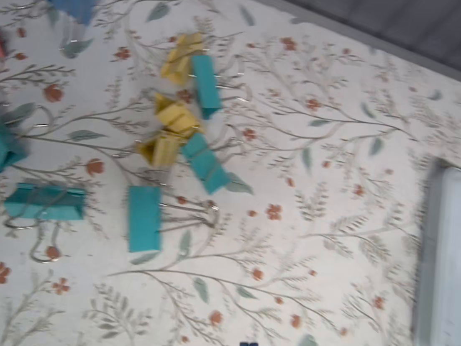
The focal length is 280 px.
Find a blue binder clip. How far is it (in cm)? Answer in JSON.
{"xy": [205, 165], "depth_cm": 26.5}
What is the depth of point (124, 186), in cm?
25.2
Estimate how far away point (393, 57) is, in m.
0.38
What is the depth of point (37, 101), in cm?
24.9
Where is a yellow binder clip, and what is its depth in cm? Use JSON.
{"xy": [175, 71], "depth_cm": 27.2}
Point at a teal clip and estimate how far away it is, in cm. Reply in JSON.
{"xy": [208, 97], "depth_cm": 26.5}
